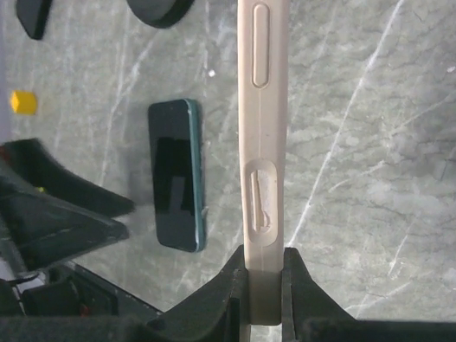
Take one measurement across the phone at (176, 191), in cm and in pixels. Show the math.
Physical span ≈ 14.4 cm
Edges: (173, 101), (179, 248)
Span in pixels = √((179 − 173)² + (248 − 101)²) = 147 px
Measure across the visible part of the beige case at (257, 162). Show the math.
Physical span ≈ 1.1 cm
Edges: (240, 162), (284, 162)
Span in pixels = 284 − 240 = 44 px
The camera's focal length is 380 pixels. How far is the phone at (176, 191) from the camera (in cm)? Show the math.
Depth = focal length × physical span / span in pixels = 380 × 14.4 / 147 = 37.2 cm
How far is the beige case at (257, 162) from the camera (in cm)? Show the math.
Depth = focal length × physical span / span in pixels = 380 × 1.1 / 44 = 9.5 cm
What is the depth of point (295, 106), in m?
0.282
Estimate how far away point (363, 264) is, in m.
0.263
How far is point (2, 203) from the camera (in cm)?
27.5
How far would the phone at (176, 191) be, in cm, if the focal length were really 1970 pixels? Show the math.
Depth = focal length × physical span / span in pixels = 1970 × 14.4 / 147 = 193.0 cm
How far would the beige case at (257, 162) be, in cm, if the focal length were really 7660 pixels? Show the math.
Depth = focal length × physical span / span in pixels = 7660 × 1.1 / 44 = 191.5 cm
